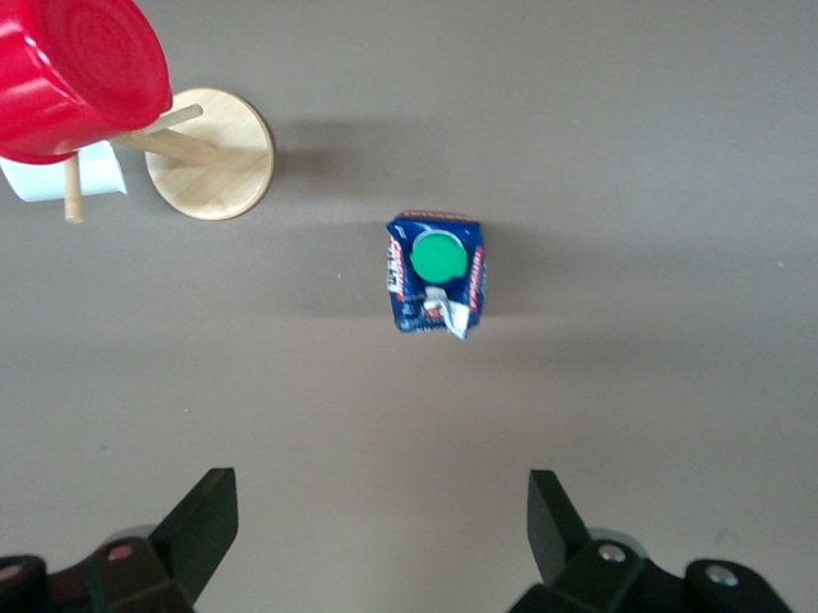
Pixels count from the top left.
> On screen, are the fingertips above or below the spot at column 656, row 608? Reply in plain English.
The fingertips appear above the spot at column 656, row 608 in the photo.
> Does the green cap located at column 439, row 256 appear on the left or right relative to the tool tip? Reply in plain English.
With the gripper as reference, the green cap located at column 439, row 256 sits to the right.
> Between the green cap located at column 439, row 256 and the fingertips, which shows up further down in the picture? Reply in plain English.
In the picture, the fingertips appear further down.
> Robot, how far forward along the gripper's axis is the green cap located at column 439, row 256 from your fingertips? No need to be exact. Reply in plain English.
The along-axis distance from the fingertips to the green cap located at column 439, row 256 works out to 16 cm.
